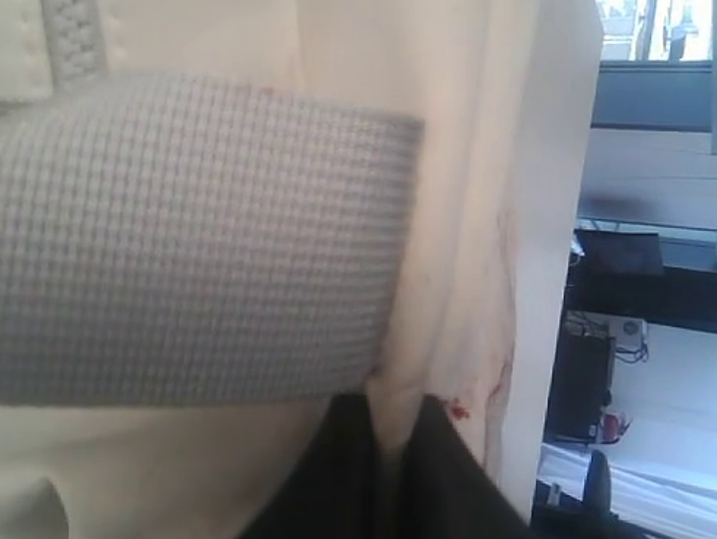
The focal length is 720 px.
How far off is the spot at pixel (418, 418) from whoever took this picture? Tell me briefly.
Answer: The scene depth at the spot at pixel (418, 418) is 4.1in.
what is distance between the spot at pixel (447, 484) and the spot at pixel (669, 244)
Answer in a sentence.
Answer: The 3D distance between the spot at pixel (447, 484) and the spot at pixel (669, 244) comes to 99.4in.
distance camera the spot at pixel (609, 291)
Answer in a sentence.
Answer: The spot at pixel (609, 291) lies at roughly 96.1in from the camera.
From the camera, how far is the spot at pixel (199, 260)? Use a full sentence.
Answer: The camera's distance to the spot at pixel (199, 260) comes out to 4.0in.
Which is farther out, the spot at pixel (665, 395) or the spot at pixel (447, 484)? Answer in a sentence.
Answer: When the spot at pixel (665, 395) and the spot at pixel (447, 484) are compared by camera distance, the farther is the spot at pixel (665, 395).
